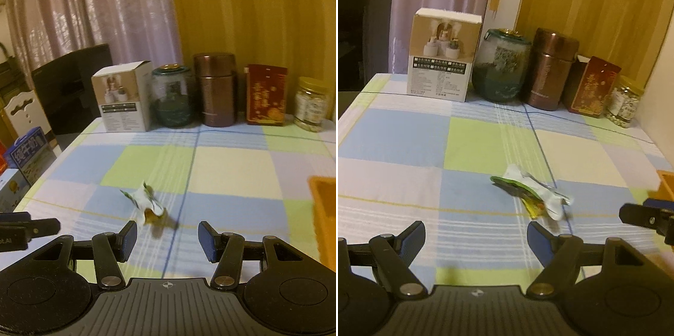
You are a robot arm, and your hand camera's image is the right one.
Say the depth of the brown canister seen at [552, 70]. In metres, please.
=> 0.483 m
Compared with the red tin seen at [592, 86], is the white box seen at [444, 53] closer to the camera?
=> yes
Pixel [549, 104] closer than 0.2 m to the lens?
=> no
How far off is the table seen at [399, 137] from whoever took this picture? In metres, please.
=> 0.331 m
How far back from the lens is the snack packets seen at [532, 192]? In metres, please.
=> 0.282 m
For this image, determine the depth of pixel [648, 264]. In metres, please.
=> 0.068 m
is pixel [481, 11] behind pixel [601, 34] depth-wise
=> yes
